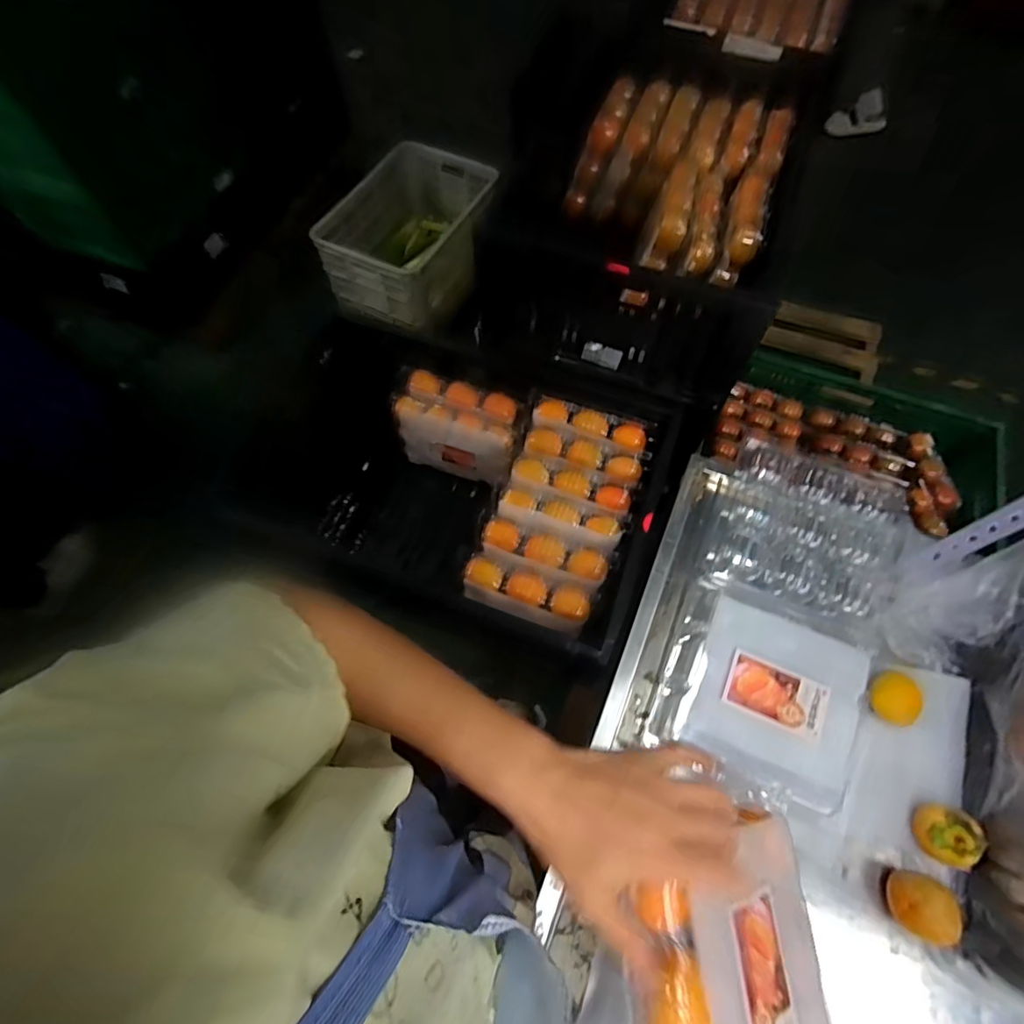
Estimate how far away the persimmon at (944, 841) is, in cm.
51.4
